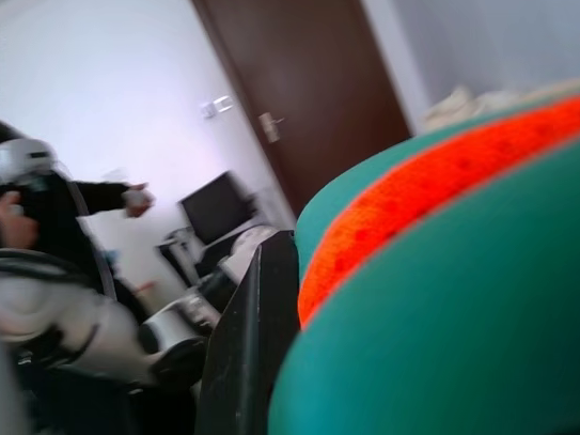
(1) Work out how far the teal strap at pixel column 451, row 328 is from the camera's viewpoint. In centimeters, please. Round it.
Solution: 6cm
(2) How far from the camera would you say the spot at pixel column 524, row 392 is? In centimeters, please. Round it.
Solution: 6cm
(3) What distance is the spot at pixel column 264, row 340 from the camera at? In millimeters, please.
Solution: 68mm
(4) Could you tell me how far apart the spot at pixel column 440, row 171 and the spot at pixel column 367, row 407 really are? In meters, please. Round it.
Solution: 0.04m
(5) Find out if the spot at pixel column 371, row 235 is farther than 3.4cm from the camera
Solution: Yes
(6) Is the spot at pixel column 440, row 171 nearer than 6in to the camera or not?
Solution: Yes
